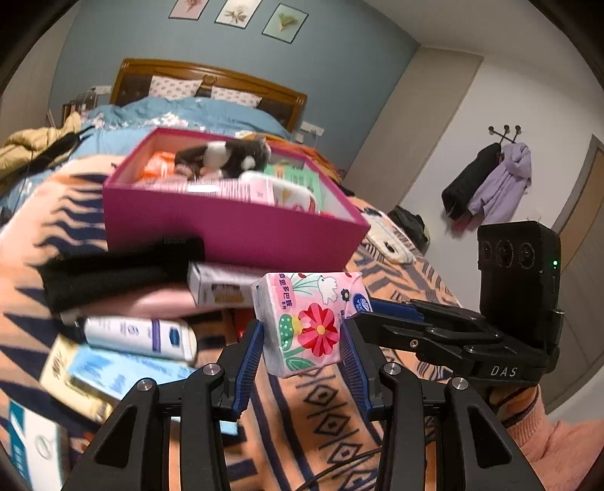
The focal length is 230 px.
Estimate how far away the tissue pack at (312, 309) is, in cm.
12.3
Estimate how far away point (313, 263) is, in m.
0.282
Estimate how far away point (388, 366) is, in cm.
7.6
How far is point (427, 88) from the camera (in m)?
1.493
